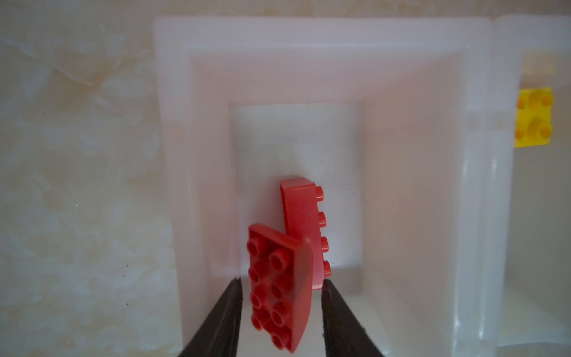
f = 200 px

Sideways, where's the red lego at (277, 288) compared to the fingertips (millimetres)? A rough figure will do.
left 1
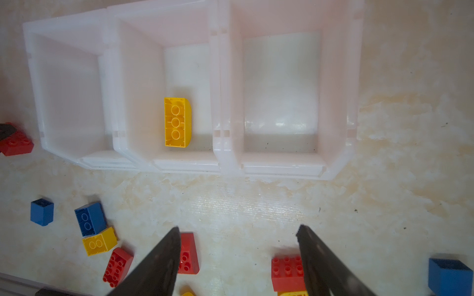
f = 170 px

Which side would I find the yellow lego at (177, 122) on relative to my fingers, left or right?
left
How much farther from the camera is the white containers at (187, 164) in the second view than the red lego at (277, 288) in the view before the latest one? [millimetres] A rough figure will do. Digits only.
112
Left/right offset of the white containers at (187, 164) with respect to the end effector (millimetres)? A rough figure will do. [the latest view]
left 65
